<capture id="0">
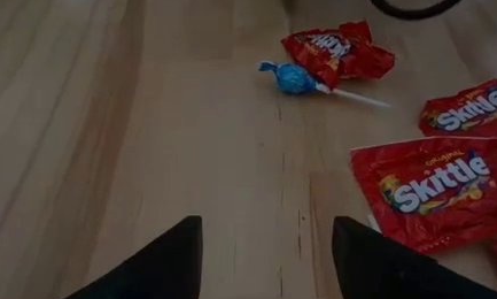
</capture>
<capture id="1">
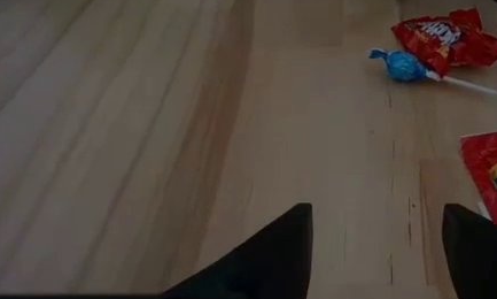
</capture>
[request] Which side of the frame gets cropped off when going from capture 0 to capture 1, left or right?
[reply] right
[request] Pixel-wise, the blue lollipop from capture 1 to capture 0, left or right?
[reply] left
